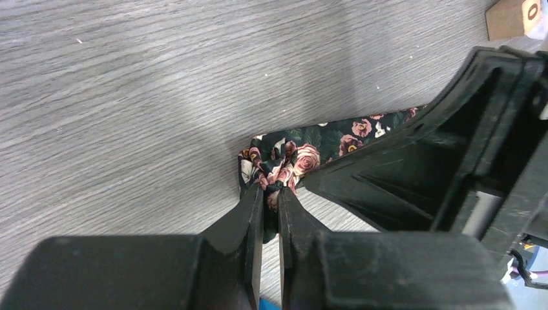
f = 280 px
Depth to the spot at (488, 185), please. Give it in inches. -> Around 4.6 inches
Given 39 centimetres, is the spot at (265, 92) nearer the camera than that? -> Yes
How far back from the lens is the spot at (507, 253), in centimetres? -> Around 11.7 centimetres
